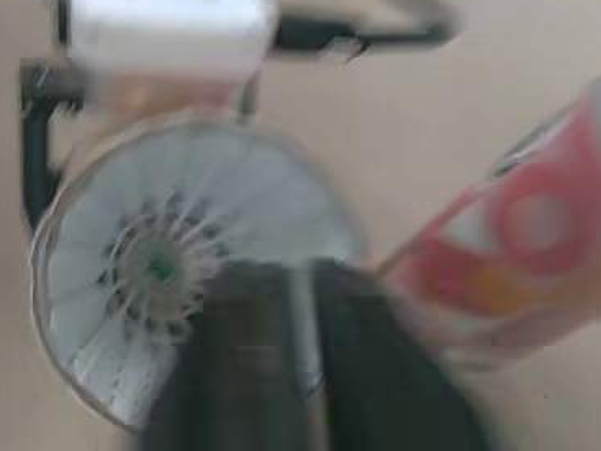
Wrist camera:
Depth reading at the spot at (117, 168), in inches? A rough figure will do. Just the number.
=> 5
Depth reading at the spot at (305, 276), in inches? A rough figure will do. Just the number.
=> 3
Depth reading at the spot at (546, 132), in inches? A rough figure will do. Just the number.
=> 8
